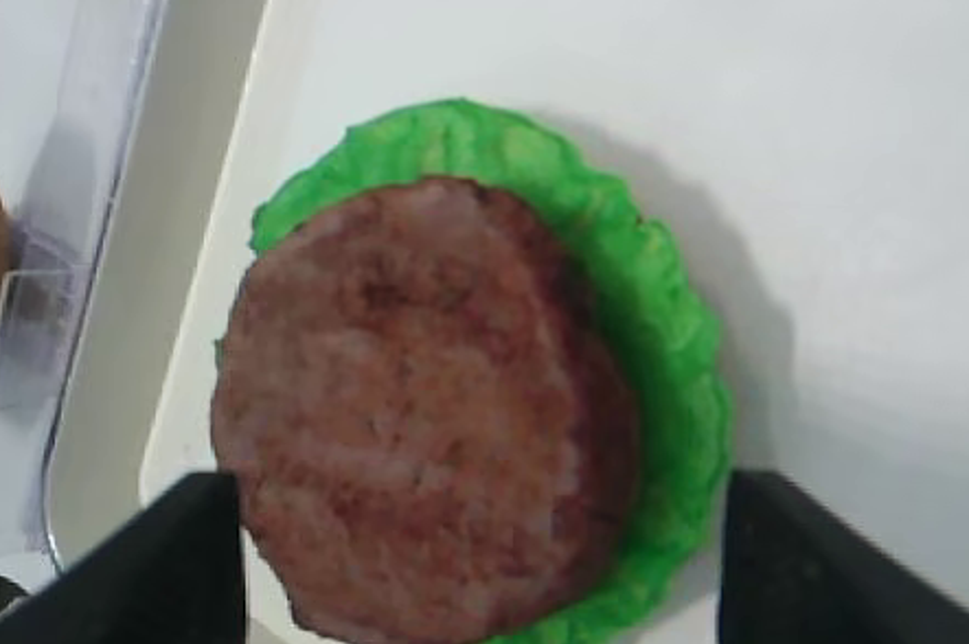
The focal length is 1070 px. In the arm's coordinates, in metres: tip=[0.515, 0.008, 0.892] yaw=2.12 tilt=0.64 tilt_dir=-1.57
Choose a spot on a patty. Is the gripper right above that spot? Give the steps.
Patty: at (426, 410)
Where the gripper would land: (715, 443)
Gap right in the picture ≈ -0.041 m
Gap up in the picture ≈ 0.006 m
Picture right, in the arm's axes = (cos(yaw), sin(yaw)) = (cos(2.12), sin(2.12)) = (-0.522, 0.853)
Picture up, in the arm's axes = (-sin(yaw), cos(yaw)) = (-0.853, -0.522)
Move = gap right × picture right + gap up × picture up = -0.041 × (-0.522, 0.853) + 0.006 × (-0.853, -0.522) = (0.016, -0.038) m
Goal = tip + move = (0.515, 0.008) + (0.016, -0.038) = (0.531, -0.030) m
Distance to move = √(0.016² + (-0.038)²) = 0.041 m
Lined up (within 0.02 m)? 0.041 ≥ 0.02, so no
